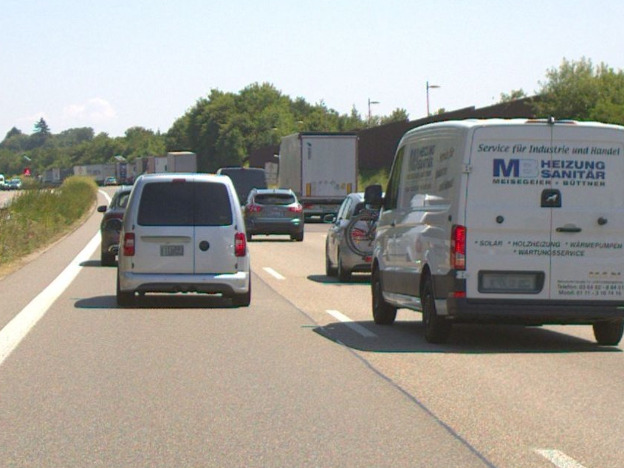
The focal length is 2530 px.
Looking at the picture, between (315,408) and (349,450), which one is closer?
(349,450)

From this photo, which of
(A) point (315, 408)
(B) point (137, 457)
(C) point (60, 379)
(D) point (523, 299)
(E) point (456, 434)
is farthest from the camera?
(D) point (523, 299)

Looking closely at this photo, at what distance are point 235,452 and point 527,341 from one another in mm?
12018

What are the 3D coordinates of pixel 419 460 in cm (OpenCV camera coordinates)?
(62, 131, 1475)

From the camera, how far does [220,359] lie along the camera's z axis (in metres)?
23.3

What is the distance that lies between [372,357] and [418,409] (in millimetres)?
5823

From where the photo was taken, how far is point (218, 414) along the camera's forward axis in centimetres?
1759

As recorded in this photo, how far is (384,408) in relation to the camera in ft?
59.4

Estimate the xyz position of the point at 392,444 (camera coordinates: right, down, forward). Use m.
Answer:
(0.50, 1.29, 15.65)

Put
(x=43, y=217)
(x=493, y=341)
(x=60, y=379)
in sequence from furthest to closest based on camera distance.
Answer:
(x=43, y=217), (x=493, y=341), (x=60, y=379)

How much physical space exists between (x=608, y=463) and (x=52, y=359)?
9119 millimetres

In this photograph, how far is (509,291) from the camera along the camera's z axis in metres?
24.0

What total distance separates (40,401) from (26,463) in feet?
13.7

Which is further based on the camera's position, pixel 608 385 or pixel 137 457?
pixel 608 385

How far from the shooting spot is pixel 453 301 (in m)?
25.8

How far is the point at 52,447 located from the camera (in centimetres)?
1529

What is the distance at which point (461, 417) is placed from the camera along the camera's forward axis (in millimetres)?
17649

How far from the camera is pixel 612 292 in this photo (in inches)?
950

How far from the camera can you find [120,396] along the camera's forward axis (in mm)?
19125

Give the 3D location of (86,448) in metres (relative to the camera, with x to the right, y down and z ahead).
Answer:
(-1.36, 1.28, 15.17)

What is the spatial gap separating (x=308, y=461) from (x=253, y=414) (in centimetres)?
315

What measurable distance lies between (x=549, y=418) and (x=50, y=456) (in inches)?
161

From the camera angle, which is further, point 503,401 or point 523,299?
point 523,299
